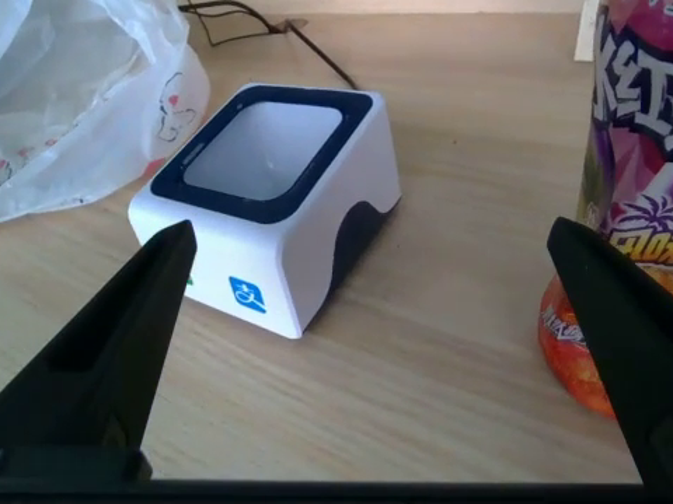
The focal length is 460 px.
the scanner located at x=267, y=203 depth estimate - 19.0 centimeters
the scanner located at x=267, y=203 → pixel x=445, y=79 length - 21.9 centimeters
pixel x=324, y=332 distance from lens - 20.8 centimeters
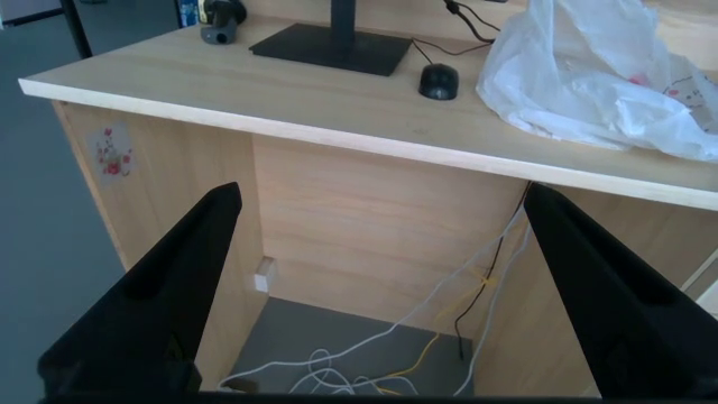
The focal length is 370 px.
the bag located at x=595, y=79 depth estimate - 35.9 centimeters
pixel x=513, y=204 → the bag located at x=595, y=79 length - 56.1 centimeters
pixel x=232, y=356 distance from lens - 113.0 centimeters
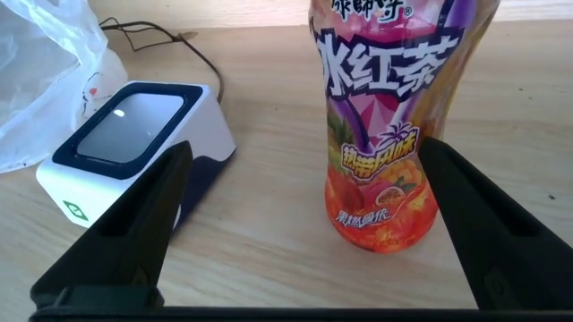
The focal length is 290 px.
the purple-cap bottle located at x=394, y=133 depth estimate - 10.8 centimeters
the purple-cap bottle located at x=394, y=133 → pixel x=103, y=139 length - 19.9 centimeters
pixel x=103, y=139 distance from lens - 20.8 centimeters
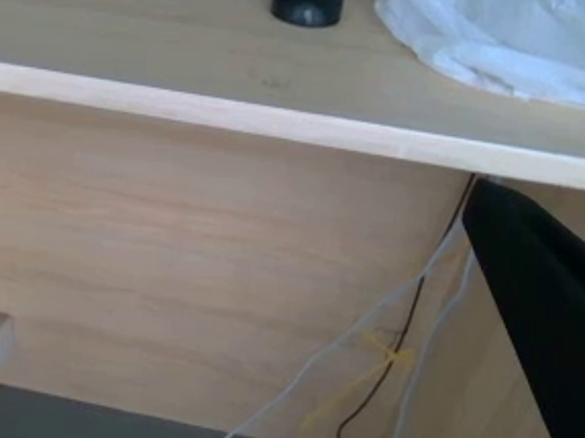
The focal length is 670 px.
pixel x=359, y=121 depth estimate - 37.2 centimeters
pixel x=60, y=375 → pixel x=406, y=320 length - 65.1 centimeters
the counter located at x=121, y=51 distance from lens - 39.3 centimeters
